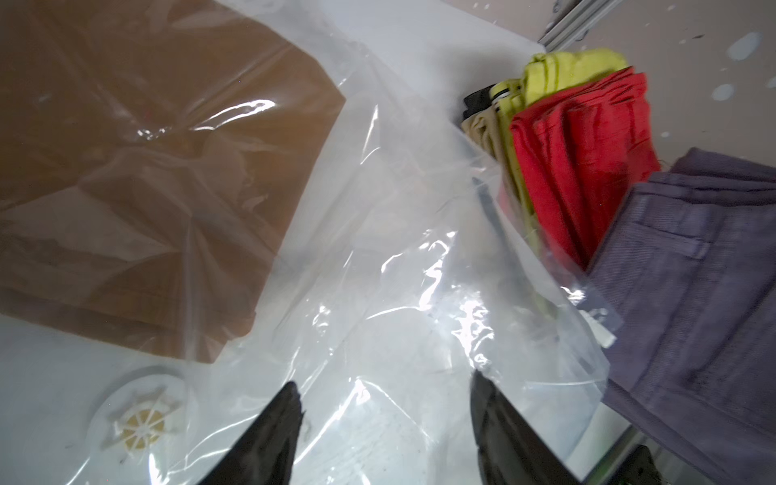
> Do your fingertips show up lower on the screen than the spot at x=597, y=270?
yes
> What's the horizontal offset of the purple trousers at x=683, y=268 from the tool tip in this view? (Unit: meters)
right: 0.251 m
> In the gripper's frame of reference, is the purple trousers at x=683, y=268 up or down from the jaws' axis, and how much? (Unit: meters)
down: 0.038 m
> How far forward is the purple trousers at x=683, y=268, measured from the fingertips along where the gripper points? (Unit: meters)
0.130 m
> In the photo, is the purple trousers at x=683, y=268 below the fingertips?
no
